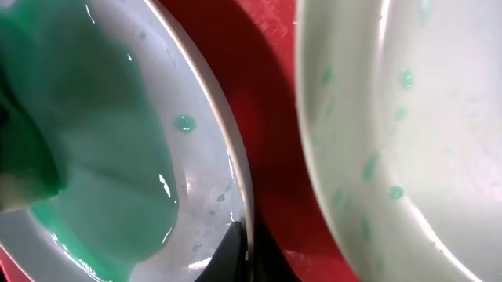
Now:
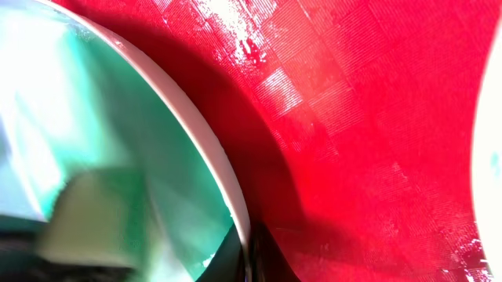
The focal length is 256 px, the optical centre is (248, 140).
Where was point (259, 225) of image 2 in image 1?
on the gripper
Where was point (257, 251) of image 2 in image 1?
on the gripper
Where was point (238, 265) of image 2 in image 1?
on the gripper
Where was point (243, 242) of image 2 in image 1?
on the gripper
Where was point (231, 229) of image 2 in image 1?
on the gripper
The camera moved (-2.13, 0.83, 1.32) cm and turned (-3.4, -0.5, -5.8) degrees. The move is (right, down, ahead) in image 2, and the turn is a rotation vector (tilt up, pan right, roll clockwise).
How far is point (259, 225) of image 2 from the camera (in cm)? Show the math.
In image 1: it moves with the camera, so can't triangulate
Depth by eye ≈ 8.6 cm
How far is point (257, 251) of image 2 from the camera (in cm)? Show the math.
In image 1: it moves with the camera, so can't triangulate
Depth by eye ≈ 7.1 cm
